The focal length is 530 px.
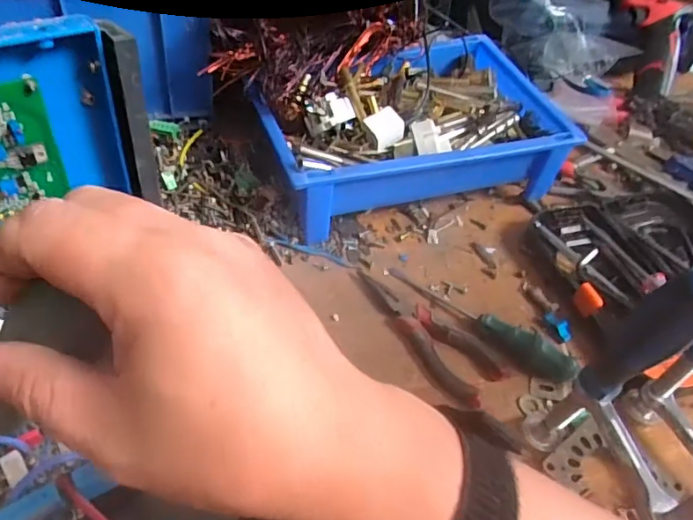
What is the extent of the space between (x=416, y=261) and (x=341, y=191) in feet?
0.351

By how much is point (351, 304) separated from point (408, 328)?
56mm

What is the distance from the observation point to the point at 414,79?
2.020 feet

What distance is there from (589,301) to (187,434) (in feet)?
1.419

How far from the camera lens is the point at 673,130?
71.0cm

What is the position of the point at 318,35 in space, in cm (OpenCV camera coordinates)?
(-3.1, -24.3, 57.8)

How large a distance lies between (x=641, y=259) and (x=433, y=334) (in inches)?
9.46

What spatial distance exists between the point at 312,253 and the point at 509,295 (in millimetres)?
194

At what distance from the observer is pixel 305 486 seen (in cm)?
14.2

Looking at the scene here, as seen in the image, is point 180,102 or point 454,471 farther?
point 180,102

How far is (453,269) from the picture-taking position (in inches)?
21.02

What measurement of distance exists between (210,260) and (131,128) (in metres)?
0.251

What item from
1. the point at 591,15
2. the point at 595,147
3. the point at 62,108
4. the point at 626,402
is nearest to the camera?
the point at 62,108

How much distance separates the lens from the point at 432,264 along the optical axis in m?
0.535

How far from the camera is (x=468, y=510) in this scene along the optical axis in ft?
0.518

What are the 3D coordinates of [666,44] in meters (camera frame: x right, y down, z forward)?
(0.445, -0.300, 0.759)

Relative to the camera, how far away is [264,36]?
0.533m

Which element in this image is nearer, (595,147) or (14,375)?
(14,375)

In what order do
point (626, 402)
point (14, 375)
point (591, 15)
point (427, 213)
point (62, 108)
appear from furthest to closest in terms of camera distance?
point (591, 15) → point (427, 213) → point (626, 402) → point (62, 108) → point (14, 375)

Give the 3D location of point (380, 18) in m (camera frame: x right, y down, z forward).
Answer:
(0.038, -0.268, 0.593)

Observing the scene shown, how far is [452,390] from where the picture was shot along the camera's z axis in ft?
1.413

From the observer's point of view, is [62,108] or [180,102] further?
[180,102]

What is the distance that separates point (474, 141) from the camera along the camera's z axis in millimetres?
549
